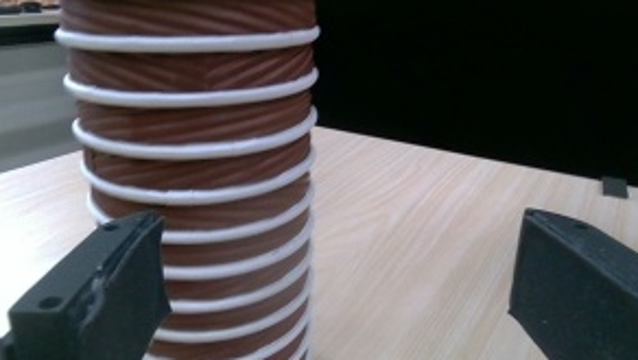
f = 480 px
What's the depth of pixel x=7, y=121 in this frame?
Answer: 1344 millimeters
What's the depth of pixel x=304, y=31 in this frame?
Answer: 153 millimeters
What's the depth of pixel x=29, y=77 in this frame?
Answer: 1369 millimeters
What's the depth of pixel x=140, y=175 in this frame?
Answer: 144 millimeters
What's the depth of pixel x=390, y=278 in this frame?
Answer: 313 millimeters
